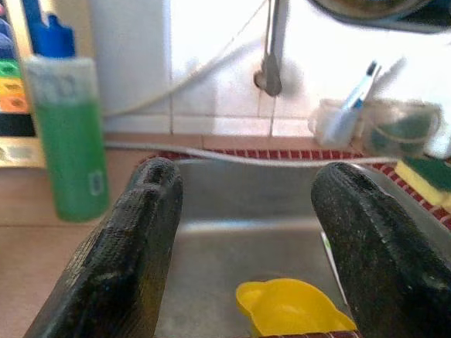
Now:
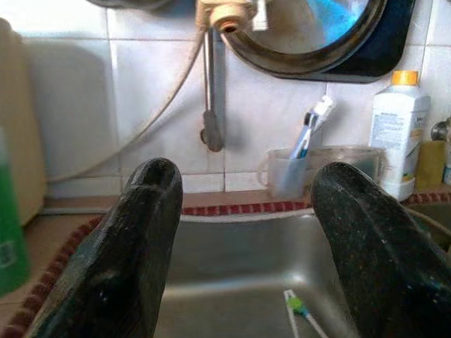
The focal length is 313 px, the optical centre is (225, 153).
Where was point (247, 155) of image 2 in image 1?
[299, 101]
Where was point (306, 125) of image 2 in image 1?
[368, 75]
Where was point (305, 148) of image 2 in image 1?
[362, 99]
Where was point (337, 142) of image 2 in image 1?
[392, 95]
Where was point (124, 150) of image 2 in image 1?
[177, 89]
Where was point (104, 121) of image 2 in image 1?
[160, 58]
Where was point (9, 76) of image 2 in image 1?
[79, 4]
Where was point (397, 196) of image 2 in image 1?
[444, 153]
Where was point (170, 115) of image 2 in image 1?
[227, 57]
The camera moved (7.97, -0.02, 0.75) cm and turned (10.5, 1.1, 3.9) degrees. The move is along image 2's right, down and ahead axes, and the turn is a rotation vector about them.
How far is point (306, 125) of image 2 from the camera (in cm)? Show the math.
Match in image 1: (368, 75)
Lens distortion: small
With the camera's turn undone = (368, 75) rotated by (-10.5, -1.1, -3.9) degrees = (353, 125)
Shift in x = 353 − 306 = 47 px
Pixels from centre = 353 − 225 = 128 px
Depth = (focal length × move right − pixels from centre × move ahead) / shift = (313 × 7.97 − 128 × 0.75) / 47 = (2494.61 − 96) / 47 = 2398.61 / 47 = 51.0 cm
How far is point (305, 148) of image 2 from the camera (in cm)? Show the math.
Match in image 1: (362, 99)
Lens distortion: small
With the camera's turn undone = (362, 99) rotated by (-10.5, -1.1, -3.9) degrees = (351, 148)
Shift in x = 351 − 305 = 46 px
Pixels from centre = 351 − 225 = 126 px
Depth = (focal length × move right − pixels from centre × move ahead) / shift = (313 × 7.97 − 126 × 0.75) / 46 = (2494.61 − 94.5) / 46 = 2400.11 / 46 = 52.2 cm
